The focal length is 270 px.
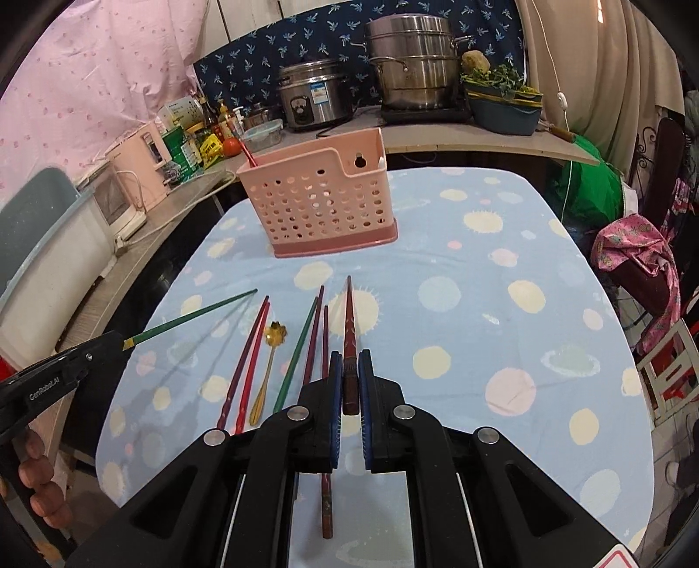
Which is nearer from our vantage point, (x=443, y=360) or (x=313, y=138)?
(x=443, y=360)

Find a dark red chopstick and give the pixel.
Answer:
(349,323)

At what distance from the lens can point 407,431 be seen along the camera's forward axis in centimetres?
6.9

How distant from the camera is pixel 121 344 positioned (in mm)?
153

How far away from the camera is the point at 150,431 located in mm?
231

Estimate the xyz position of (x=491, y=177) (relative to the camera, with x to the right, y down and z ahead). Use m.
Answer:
(0.279, -0.231, 0.451)

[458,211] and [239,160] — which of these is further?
[239,160]

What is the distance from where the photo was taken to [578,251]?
11.05 inches

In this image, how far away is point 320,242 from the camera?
368 millimetres

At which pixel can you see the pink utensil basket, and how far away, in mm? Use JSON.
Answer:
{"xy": [323, 209], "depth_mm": 330}

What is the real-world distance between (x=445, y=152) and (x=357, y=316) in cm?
51.1

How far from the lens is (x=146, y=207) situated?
593mm

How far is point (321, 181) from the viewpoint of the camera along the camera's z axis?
0.301 m

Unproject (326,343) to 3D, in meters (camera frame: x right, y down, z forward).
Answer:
(-0.026, 0.052, 0.275)

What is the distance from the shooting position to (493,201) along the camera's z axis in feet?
1.279

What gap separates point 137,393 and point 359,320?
1.078ft

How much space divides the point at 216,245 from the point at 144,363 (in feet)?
0.868

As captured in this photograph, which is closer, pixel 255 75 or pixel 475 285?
pixel 475 285

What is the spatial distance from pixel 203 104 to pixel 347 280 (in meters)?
1.120
